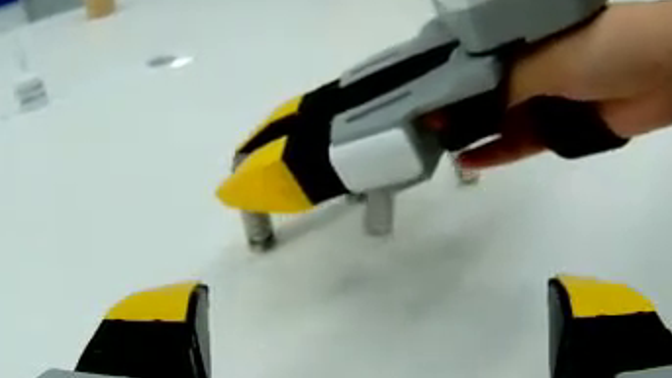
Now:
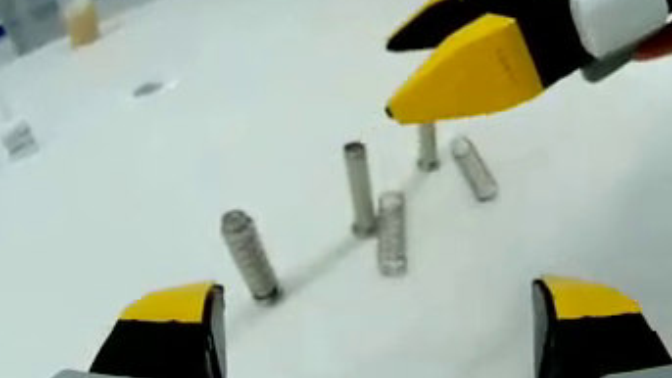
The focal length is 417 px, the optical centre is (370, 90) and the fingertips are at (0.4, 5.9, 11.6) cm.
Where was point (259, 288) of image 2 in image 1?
[255, 233]
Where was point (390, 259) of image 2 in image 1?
[377, 225]
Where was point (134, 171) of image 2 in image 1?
[141, 133]
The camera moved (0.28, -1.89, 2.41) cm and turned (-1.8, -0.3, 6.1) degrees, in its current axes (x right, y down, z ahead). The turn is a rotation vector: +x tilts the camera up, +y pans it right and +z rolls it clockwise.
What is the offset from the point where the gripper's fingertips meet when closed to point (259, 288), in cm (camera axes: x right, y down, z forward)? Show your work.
Match in image 1: (255, 233)
Lens distortion: too large to triangulate
Estimated depth ≈ 18.2 cm
Right of the camera ≈ -5.4 cm
Down from the camera ≈ 9.7 cm
From the fingertips = (right, down, depth) - fingertips = (-5.4, 9.7, 18.2) - (0.4, 5.9, 11.6) = (-5.8, 3.8, 6.6) cm
Between the fingers? no
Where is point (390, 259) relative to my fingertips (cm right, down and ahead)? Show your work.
Match in image 1: (377, 225)
Lens distortion: too large to triangulate
Estimated depth ≈ 20.2 cm
Right of the camera ≈ 1.0 cm
Down from the camera ≈ 8.7 cm
From the fingertips = (right, down, depth) - fingertips = (1.0, 8.7, 20.2) - (0.4, 5.9, 11.6) = (0.6, 2.8, 8.6) cm
Between the fingers? no
